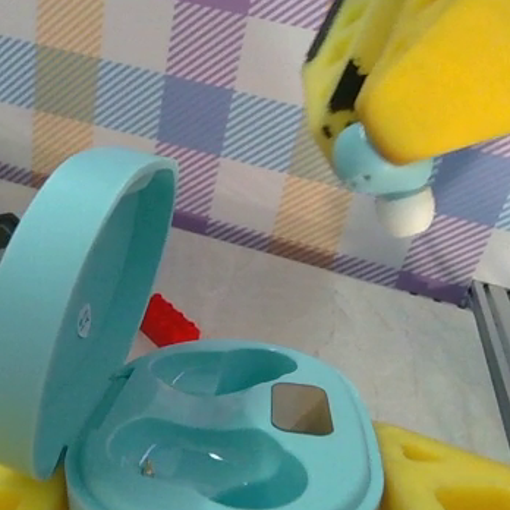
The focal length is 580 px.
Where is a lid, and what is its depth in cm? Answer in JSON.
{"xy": [109, 257], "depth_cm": 8.6}
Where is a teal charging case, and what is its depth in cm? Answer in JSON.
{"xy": [220, 462], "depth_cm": 7.3}
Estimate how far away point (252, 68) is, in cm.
68.9
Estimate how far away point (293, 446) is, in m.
0.070
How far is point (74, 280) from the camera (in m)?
0.056
